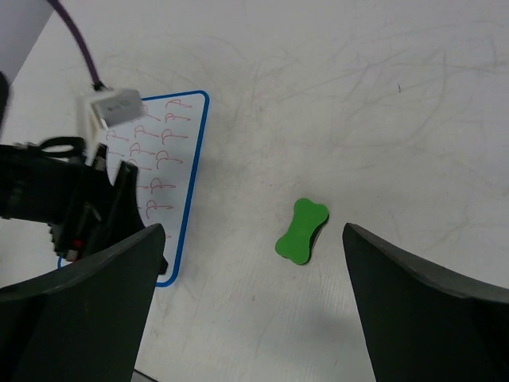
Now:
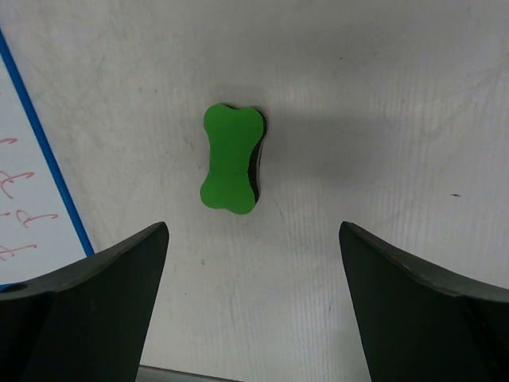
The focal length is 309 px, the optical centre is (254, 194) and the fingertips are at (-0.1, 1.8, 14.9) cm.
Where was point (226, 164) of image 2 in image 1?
[299, 229]
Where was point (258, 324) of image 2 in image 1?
[274, 363]
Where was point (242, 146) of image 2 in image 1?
[312, 221]
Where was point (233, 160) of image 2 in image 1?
[304, 228]
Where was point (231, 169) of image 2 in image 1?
[301, 233]
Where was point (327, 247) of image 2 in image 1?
[345, 308]
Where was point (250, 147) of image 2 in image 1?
[316, 224]
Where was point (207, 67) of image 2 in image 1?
[304, 181]
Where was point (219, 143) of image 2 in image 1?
[299, 217]
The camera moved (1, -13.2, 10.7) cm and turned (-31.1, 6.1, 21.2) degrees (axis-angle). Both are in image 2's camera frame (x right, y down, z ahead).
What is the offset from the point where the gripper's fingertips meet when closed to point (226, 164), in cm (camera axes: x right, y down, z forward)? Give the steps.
Same point in image 1: (299, 229)
Lens distortion: small
Corrected for the turn = (299, 229) rotated by (31.1, -6.1, -21.2) degrees = (246, 42)
Parallax in y = 42 - 164 = -122 px
Pixels from centre = 42 - 194 = -152 px
Depth = (focal length * move down - pixels from centre * move ahead) / parallax = (309 * (-13.2) - (-152) * 10.7) / (-122) = (-4078.8 - (-1626.4)) / (-122) = -2452.4 / (-122) = 20.1 cm
Right of the camera = (x - centre x) * depth / focal length = (226 - 254) * 20.1 / 309 = -1.8 cm
Down from the camera = (y - centre y) * depth / focal length = (164 - 194) * 20.1 / 309 = -2.0 cm
Offset = (right, down, depth) - fingertips = (-1.8, -2.0, 20.1) - (-0.1, 1.8, 14.9) = (-1.7, -3.8, 5.2) cm
Is that point where the fingertips would close? no
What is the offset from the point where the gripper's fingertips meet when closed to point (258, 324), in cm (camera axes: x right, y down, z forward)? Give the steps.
Same point in image 1: (274, 363)
Lens distortion: small
Corrected for the turn = (274, 363) rotated by (31.1, -6.1, -21.2) degrees = (264, 174)
Parallax in y = 174 - 324 = -150 px
Pixels from centre = 174 - 194 = -20 px
Depth = (focal length * move down - pixels from centre * move ahead) / parallax = (309 * (-13.2) - (-20) * 10.7) / (-150) = (-4078.8 - (-214)) / (-150) = -3864.8 / (-150) = 25.8 cm
Right of the camera = (x - centre x) * depth / focal length = (258 - 254) * 25.8 / 309 = 0.3 cm
Down from the camera = (y - centre y) * depth / focal length = (324 - 194) * 25.8 / 309 = 10.9 cm
Offset = (right, down, depth) - fingertips = (0.3, 10.9, 25.8) - (-0.1, 1.8, 14.9) = (0.4, 9.1, 10.9) cm
Is that point where the fingertips would close? no
